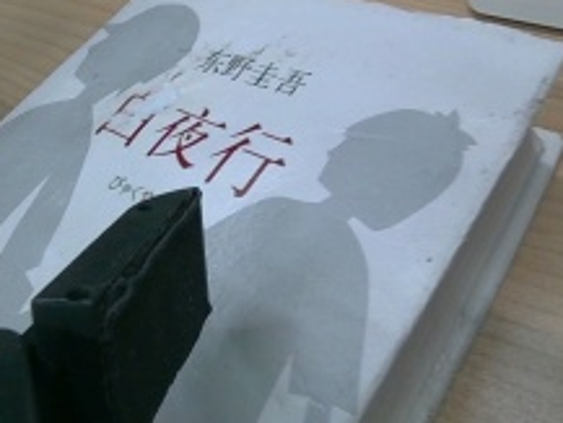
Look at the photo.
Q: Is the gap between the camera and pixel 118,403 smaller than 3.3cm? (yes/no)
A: no
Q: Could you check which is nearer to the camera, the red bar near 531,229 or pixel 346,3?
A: can't see any red bar
